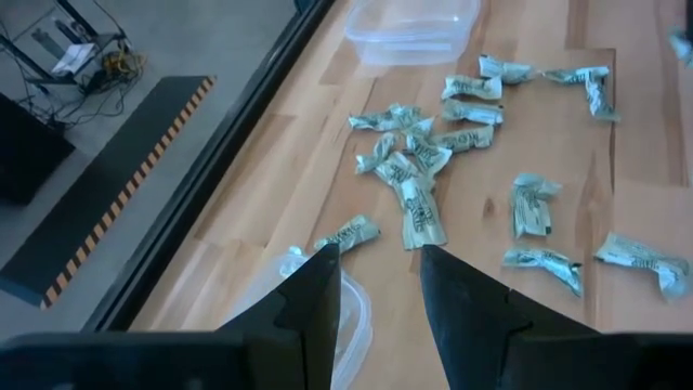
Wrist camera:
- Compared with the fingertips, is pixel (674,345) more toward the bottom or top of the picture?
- Bottom.
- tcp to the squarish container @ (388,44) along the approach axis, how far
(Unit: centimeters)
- 32.6 cm.
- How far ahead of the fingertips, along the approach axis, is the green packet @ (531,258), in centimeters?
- 11.7 cm.
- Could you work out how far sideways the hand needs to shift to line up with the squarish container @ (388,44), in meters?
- 0.031 m to the right.
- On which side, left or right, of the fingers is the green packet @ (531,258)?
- Right.
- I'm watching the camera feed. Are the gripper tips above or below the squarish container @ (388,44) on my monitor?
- Below.
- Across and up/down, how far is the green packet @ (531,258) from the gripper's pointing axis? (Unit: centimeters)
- 11.5 cm to the right and 6.6 cm down.
